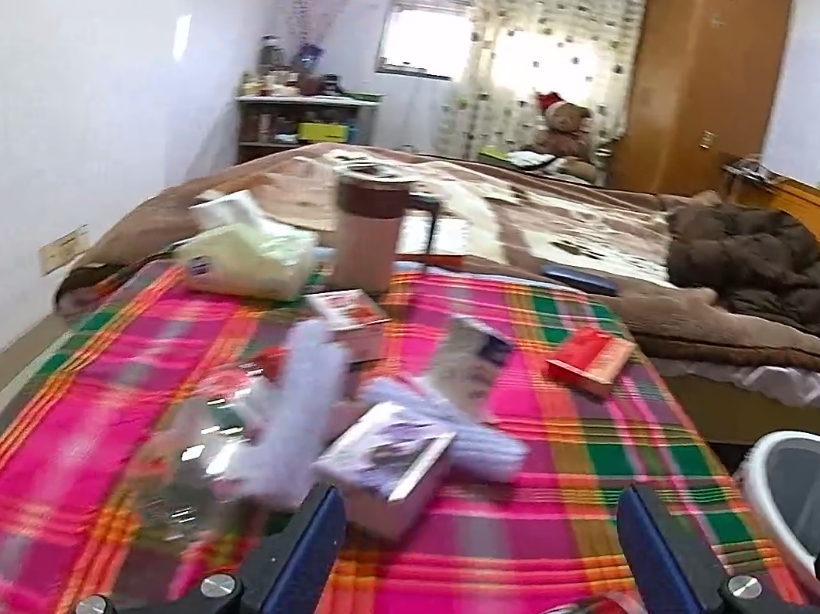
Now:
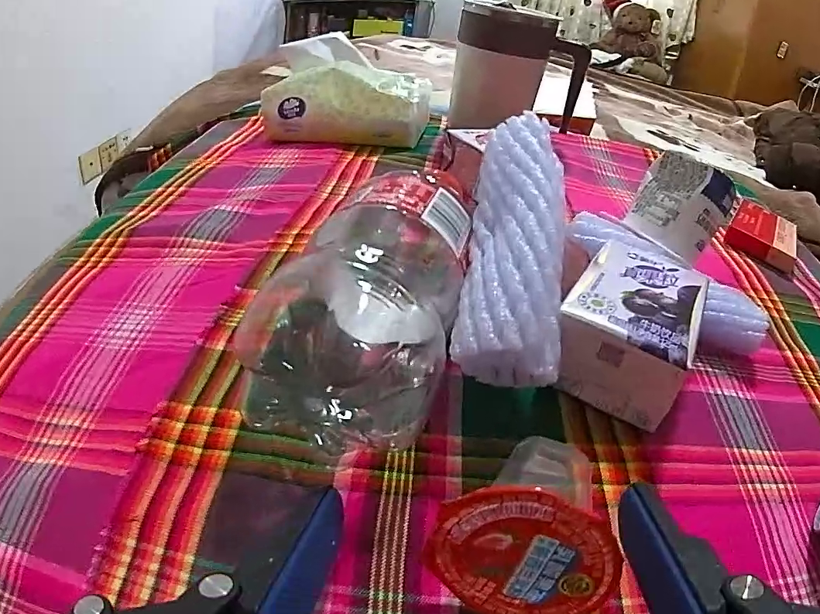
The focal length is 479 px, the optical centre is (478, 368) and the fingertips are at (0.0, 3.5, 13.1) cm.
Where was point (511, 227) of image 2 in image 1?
[284, 410]
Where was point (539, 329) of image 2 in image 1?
[289, 479]
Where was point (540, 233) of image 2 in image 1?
[302, 413]
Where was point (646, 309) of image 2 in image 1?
[384, 460]
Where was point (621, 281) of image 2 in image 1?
[374, 438]
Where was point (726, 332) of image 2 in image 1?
[479, 467]
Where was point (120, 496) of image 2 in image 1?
[69, 558]
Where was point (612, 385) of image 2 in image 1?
[356, 511]
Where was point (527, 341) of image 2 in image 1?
[279, 488]
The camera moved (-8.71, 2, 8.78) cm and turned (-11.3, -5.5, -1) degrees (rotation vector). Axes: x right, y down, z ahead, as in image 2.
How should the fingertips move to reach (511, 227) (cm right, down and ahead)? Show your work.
Match in image 1: (284, 410)
Lens distortion: too large to triangulate
Estimated depth ≈ 14.7 cm
Right of the camera ≈ 1.0 cm
Down from the camera ≈ -4.5 cm
From the fingertips = (right, down, depth) - fingertips = (1.0, -4.5, 14.7) - (0.0, 3.5, 13.1) = (1.0, -8.0, 1.6) cm
Between the fingers? no
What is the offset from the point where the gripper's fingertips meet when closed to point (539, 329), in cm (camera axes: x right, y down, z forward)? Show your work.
Match in image 1: (289, 479)
Lens distortion: too large to triangulate
Estimated depth ≈ 13.8 cm
Right of the camera = (x - centre x) · depth / focal length = (539 - 478) · 13.8 / 479 = 1.8 cm
Down from the camera = (y - centre y) · depth / focal length = (329 - 368) · 13.8 / 479 = -1.1 cm
From the fingertips = (right, down, depth) - fingertips = (1.8, -1.1, 13.8) - (0.0, 3.5, 13.1) = (1.8, -4.6, 0.7) cm
Between the fingers? no
